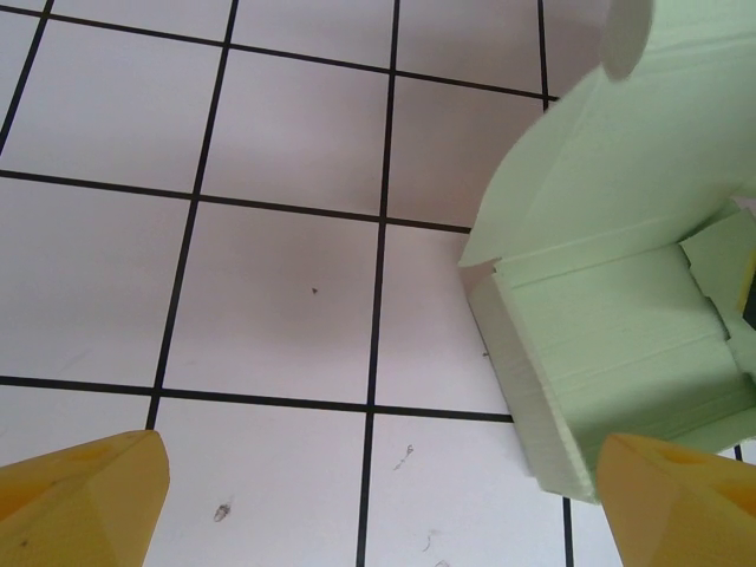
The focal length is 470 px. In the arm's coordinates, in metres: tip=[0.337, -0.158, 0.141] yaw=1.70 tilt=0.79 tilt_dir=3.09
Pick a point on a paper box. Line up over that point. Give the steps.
Paper box: pixel (605, 336)
Going straight down, the gripper lands at: (329, 446)
Offset right in the image ≈ 0.150 m
Offset up in the image ≈ 0.057 m
Image right, in the arm's axes = (cos(yaw), sin(yaw)) = (cos(1.70), sin(1.70)) = (-0.129, 0.992)
Image up, in the arm's axes = (-sin(yaw), cos(yaw)) = (-0.992, -0.129)
Move = offset right × image right + offset up × image up = 0.150 × (-0.129, 0.992) + 0.057 × (-0.992, -0.129) = (-0.076, 0.141) m
Goal = tip + move = (0.337, -0.158) + (-0.076, 0.141) = (0.261, -0.017) m
Distance to move = √((-0.076)² + 0.141²) = 0.160 m
Lined up already (within 0.02 m)? 0.160 ≥ 0.02, so no
